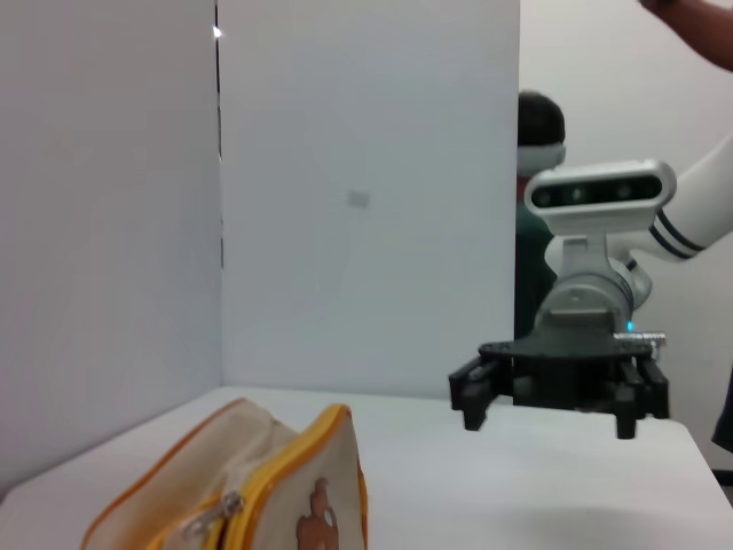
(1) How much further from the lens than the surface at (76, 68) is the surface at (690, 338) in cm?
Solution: 114.6
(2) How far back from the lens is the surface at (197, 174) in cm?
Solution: 91.3
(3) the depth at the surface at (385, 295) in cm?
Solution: 92.0
